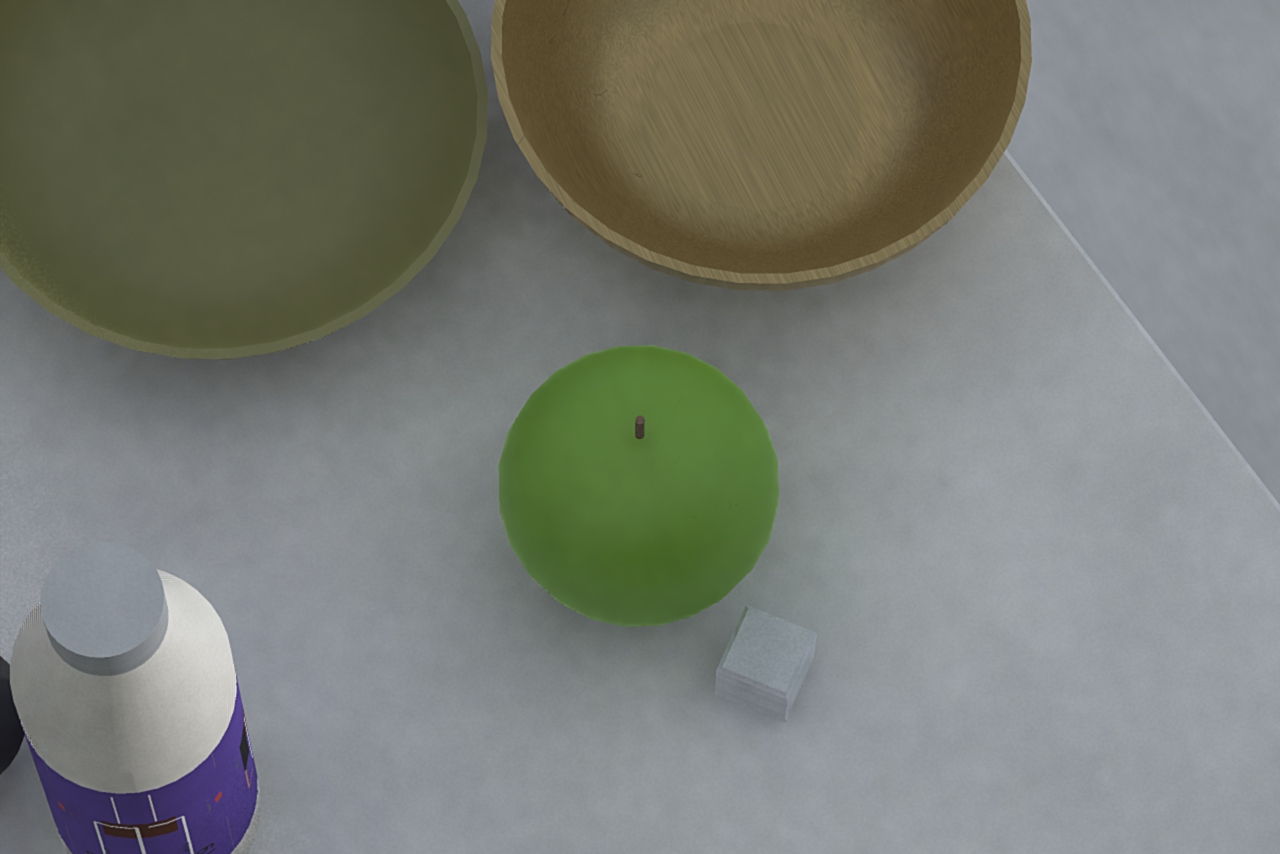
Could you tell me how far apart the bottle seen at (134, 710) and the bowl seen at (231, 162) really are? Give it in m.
0.25
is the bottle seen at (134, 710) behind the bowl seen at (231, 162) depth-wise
no
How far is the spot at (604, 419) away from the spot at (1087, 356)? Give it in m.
0.16
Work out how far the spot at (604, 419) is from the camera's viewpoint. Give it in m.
1.23
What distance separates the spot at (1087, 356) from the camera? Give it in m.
1.32
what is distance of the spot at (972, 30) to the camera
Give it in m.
1.33
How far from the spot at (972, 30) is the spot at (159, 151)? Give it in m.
0.24
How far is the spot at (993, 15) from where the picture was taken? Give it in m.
1.32
